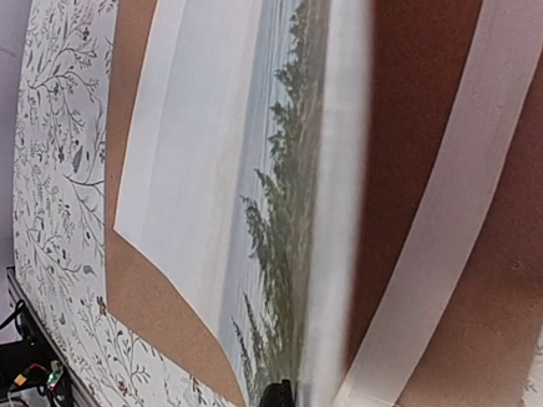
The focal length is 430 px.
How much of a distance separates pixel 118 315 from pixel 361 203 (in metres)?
0.24

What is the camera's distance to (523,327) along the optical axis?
122 mm

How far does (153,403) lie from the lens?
30.6cm

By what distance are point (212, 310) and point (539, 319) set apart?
0.549 feet

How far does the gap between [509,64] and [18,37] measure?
2.309 feet

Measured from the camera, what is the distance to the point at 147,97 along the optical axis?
26.7 centimetres

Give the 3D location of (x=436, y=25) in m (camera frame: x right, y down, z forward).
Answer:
(0.059, -0.063, 0.134)

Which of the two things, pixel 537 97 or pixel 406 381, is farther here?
pixel 406 381

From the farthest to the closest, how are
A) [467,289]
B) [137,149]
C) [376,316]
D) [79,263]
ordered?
[79,263]
[137,149]
[376,316]
[467,289]

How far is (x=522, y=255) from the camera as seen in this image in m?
0.12

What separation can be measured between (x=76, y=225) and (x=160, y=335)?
0.17m

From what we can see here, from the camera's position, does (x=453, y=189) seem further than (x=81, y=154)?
No

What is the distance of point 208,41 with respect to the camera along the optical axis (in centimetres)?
21.9

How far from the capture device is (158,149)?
26.0cm

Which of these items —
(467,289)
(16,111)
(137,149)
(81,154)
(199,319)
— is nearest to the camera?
(467,289)

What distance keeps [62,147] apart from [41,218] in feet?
0.40

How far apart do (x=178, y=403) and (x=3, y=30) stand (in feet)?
2.02

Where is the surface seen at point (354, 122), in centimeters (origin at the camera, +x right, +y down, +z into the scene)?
(3.1, -3.0, 15.5)

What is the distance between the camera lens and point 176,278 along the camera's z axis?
10.04 inches

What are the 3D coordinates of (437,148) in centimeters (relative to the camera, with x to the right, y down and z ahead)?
(5.8, -1.9, 13.9)

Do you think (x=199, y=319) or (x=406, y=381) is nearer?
(x=406, y=381)

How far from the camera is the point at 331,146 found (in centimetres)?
15.6

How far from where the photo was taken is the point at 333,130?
15.5cm
